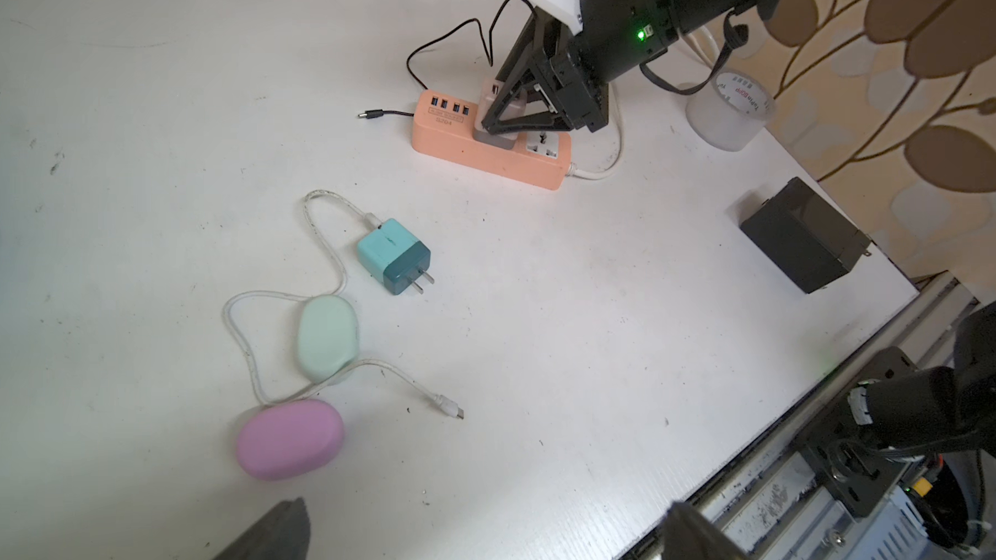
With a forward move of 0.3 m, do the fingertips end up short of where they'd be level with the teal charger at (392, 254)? no
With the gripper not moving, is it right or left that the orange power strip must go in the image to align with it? left
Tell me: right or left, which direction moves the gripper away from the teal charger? right
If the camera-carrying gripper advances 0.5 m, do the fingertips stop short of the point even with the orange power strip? no
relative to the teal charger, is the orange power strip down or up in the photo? up
